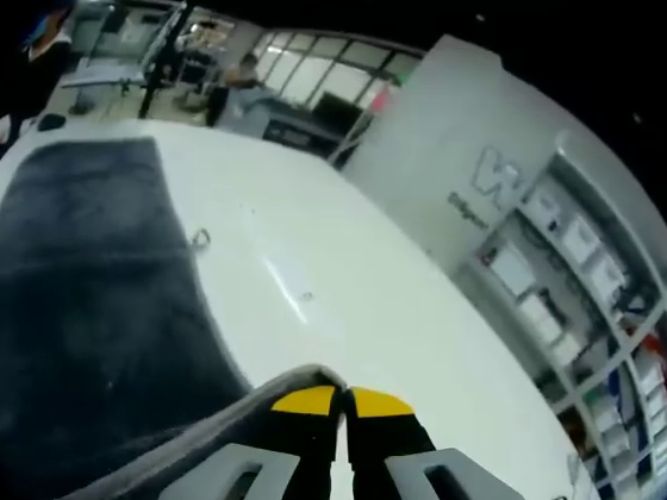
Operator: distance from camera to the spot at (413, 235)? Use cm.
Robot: 252.8 centimeters.
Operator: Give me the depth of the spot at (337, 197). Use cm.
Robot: 76.5 centimeters.
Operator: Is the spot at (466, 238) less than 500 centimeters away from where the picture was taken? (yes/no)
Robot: Yes.
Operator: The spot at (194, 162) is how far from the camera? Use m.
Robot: 0.468 meters.
